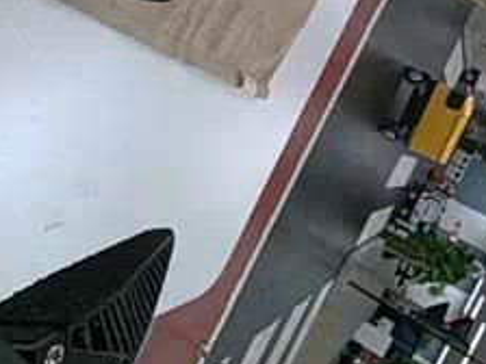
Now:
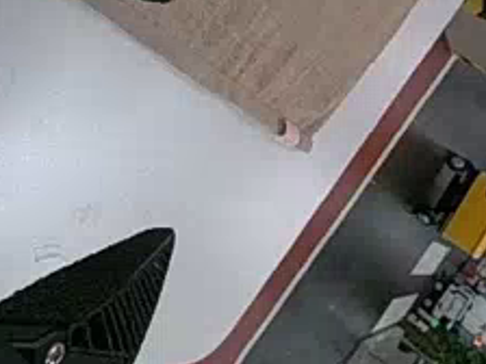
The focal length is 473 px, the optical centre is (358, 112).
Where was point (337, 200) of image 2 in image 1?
[304, 129]
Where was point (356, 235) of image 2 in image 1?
[328, 158]
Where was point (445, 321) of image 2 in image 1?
[422, 225]
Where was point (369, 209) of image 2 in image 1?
[337, 131]
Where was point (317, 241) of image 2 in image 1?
[292, 171]
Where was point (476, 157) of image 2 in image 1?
[432, 68]
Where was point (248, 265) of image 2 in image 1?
[240, 193]
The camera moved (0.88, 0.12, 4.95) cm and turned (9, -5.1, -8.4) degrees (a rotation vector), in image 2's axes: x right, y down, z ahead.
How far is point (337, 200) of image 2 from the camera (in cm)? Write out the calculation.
Same point in image 1: (304, 129)
Lens distortion: small
With the camera's turn undone = (304, 129) rotated by (-9, 5.1, 8.4) degrees = (338, 199)
Disparity in x = 338 - 337 = 1 px, too small to triangulate
Estimated depth ≈ 292.6 cm
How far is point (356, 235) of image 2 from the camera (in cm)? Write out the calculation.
Same point in image 1: (328, 158)
Lens distortion: small
With the camera's turn undone = (328, 158) rotated by (-9, 5.1, 8.4) degrees = (358, 232)
Disparity in y = 232 - 235 = -3 px, too small to triangulate
Estimated depth ≈ 367.1 cm
